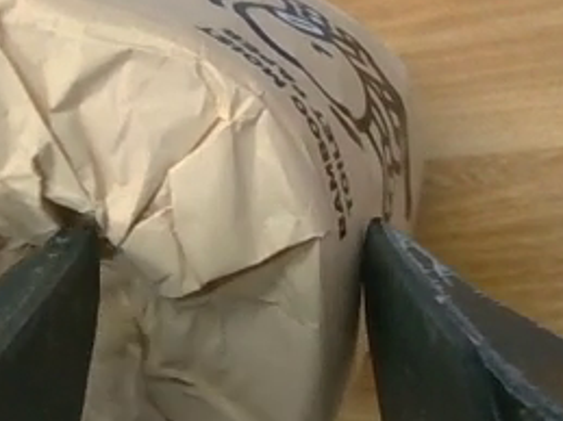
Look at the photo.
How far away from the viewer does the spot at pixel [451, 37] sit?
~27.0cm

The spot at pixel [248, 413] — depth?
~14.2cm

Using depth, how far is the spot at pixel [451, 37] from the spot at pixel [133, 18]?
~16.0cm

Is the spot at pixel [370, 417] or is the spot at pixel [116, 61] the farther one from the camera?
the spot at pixel [370, 417]

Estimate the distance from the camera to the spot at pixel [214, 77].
~13.0cm

